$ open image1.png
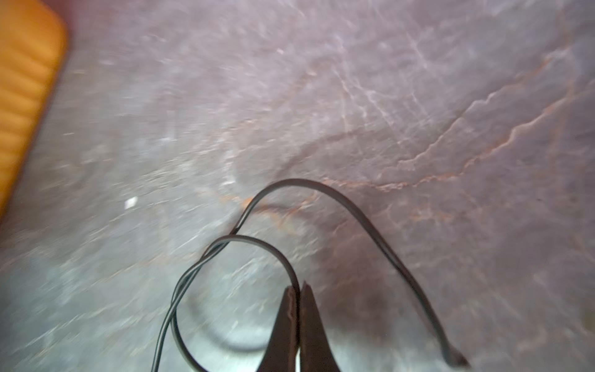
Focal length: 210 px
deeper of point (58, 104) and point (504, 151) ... point (58, 104)
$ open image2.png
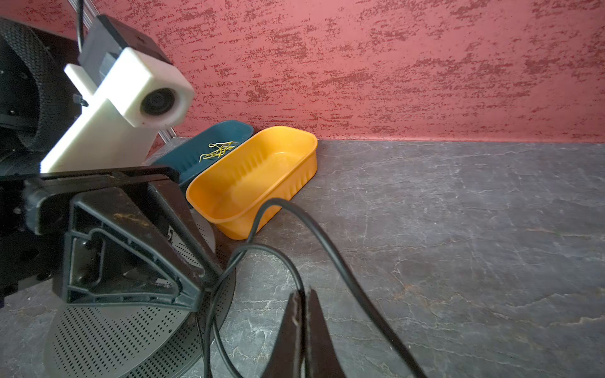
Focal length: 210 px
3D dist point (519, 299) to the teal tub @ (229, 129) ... 598 mm
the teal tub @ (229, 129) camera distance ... 571 mm
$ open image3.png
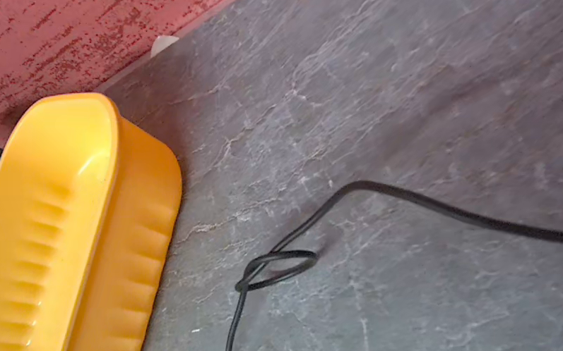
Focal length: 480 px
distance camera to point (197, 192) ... 307 mm
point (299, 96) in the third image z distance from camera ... 279 mm
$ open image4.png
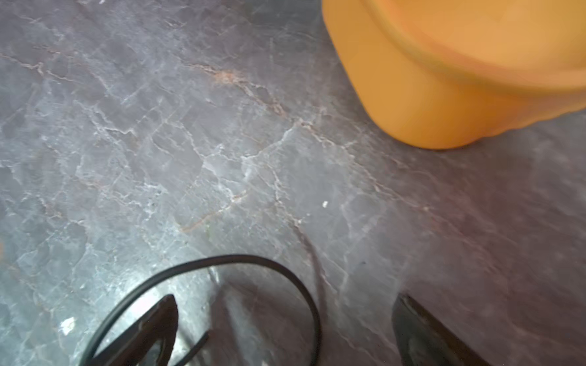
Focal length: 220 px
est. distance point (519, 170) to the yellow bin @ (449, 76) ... 96 mm
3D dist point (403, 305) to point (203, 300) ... 93 mm
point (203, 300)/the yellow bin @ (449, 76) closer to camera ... the yellow bin @ (449, 76)
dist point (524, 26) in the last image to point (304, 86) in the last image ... 152 mm
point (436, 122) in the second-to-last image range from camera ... 225 mm
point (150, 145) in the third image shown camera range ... 292 mm
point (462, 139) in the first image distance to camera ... 112 mm
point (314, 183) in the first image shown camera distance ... 126 mm
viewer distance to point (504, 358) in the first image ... 93 mm
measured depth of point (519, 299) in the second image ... 223 mm
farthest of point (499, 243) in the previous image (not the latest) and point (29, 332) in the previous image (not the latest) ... point (29, 332) in the previous image (not the latest)
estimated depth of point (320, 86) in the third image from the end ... 469 mm
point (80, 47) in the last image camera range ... 167 mm
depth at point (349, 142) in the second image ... 490 mm
